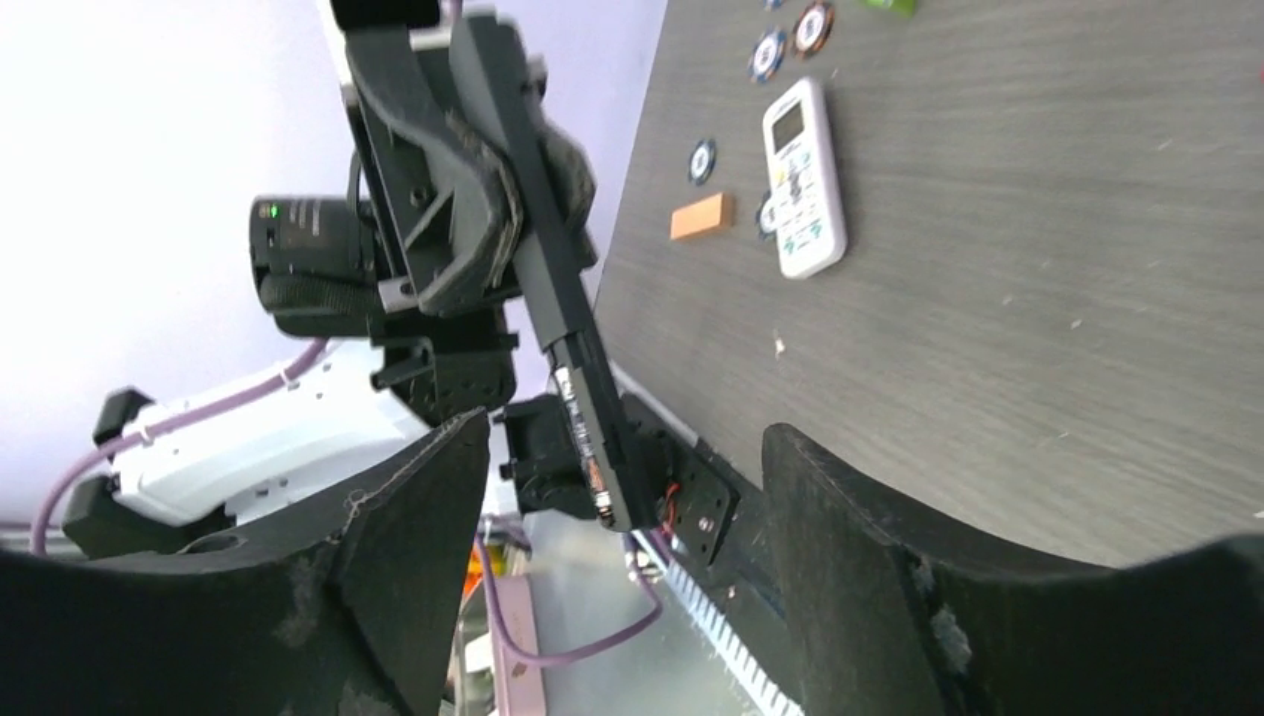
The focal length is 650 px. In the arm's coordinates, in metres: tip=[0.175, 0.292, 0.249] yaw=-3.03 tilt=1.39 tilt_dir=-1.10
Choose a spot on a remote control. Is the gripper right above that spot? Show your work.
Remote control: pixel (796, 134)
Going straight down, the gripper lands at: (1150, 481)
Gap right in the picture ≈ -0.145 m
Gap up in the picture ≈ 0.240 m
Picture right, in the arm's axes = (cos(yaw), sin(yaw)) = (cos(-3.03), sin(-3.03)) = (-0.994, -0.111)
Picture up, in the arm's axes = (-sin(yaw), cos(yaw)) = (0.111, -0.994)
Move = gap right * picture right + gap up * picture up = -0.145 * (-0.994, -0.111) + 0.240 * (0.111, -0.994) = (0.171, -0.222) m
Goal = tip + move = (0.175, 0.292) + (0.171, -0.222) = (0.346, 0.070) m
Length of the move = sqrt(0.171^2 + (-0.222)^2) = 0.280 m
Lined up (within 0.02 m)? 0.280 >= 0.02, so no
